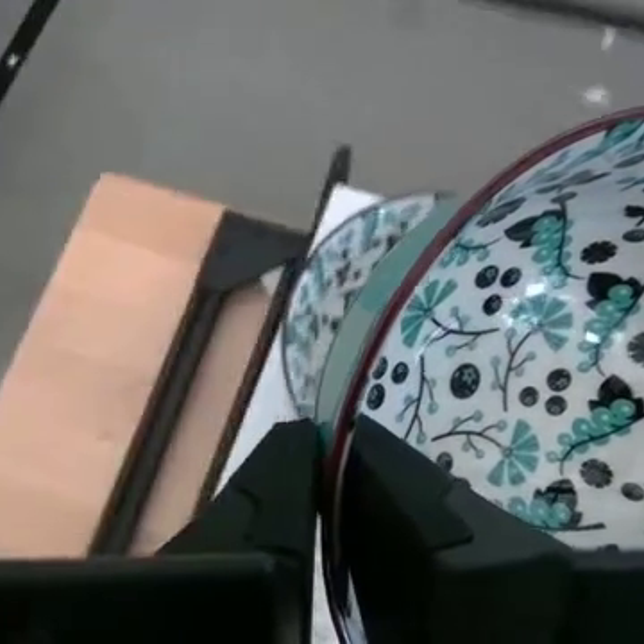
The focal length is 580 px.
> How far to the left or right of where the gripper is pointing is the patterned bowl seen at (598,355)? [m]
right 0.078 metres
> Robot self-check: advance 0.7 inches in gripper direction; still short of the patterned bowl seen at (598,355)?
yes
